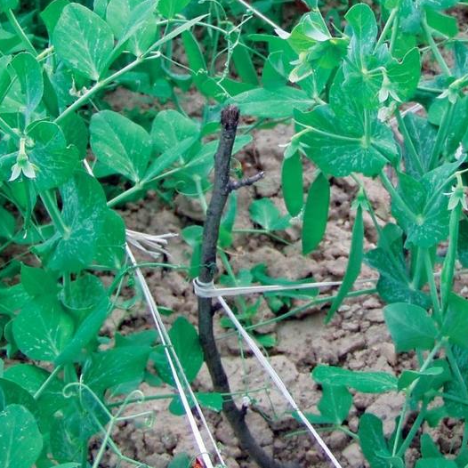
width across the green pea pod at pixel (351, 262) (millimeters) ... 11
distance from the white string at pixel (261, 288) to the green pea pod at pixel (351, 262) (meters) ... 0.078
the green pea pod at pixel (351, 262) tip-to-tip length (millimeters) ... 94
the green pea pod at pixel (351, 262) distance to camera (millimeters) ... 1096
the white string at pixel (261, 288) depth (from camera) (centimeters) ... 112.4
